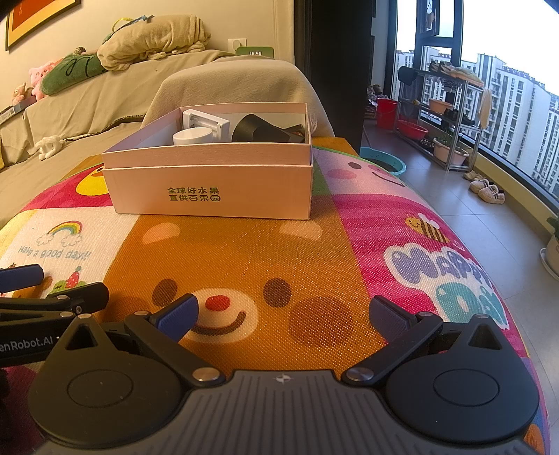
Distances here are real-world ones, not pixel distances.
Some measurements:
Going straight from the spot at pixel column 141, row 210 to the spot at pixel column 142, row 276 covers 8.6 centimeters.
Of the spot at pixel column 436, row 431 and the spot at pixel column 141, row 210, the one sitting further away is the spot at pixel column 141, row 210.
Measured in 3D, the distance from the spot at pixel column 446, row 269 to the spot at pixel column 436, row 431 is 17.7 centimeters.
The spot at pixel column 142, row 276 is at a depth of 16.9 centimeters.
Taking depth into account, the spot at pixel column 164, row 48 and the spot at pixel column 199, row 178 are 98.4 centimeters apart.
